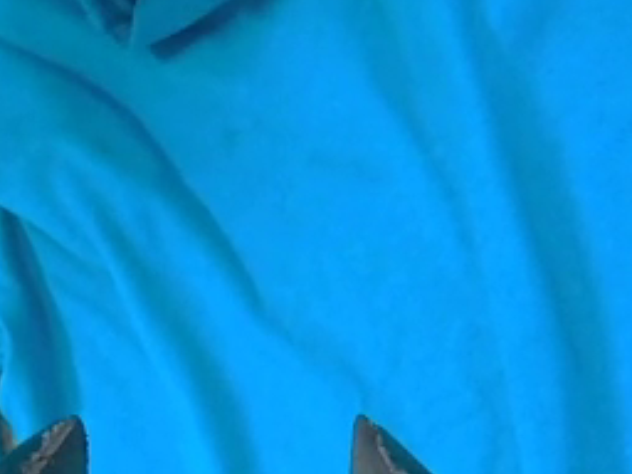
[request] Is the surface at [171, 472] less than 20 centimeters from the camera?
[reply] nope
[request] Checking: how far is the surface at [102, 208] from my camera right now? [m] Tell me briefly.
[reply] In this image, the depth of the surface at [102, 208] is roughly 0.340 meters.
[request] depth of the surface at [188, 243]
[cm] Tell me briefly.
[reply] The estimated depth of the surface at [188, 243] from the camera is 32.7 centimeters.
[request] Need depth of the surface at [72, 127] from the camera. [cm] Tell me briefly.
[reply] From the viewpoint of this photo, the surface at [72, 127] is 34.5 centimeters away.
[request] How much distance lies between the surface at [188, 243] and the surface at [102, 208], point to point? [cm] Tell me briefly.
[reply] A string stretched from the surface at [188, 243] to the surface at [102, 208] would measure 3.7 centimeters.
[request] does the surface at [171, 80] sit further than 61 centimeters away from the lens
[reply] nope
